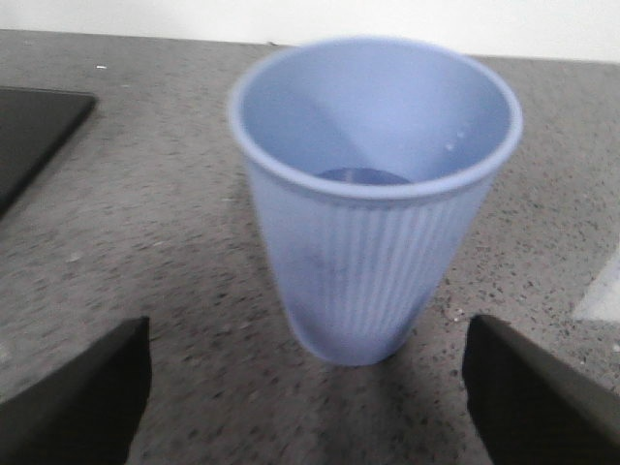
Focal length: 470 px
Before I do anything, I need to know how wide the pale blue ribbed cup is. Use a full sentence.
Side to side, the width of the pale blue ribbed cup is about 0.077 m.
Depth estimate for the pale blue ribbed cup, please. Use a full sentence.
The picture puts the pale blue ribbed cup at a depth of 0.186 m.
